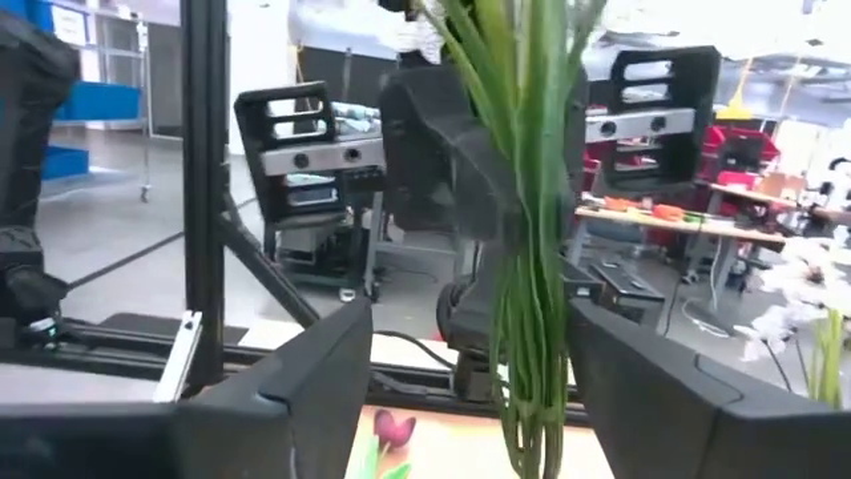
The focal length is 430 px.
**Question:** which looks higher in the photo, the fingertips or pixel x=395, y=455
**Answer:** The fingertips.

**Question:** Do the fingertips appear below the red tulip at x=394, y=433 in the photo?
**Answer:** No.

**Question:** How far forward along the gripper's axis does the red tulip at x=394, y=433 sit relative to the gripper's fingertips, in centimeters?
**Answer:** Approximately 28.8 centimeters.

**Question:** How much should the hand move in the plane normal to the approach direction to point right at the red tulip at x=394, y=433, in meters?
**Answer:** Left by 0.050 meters, down by 0.324 meters.

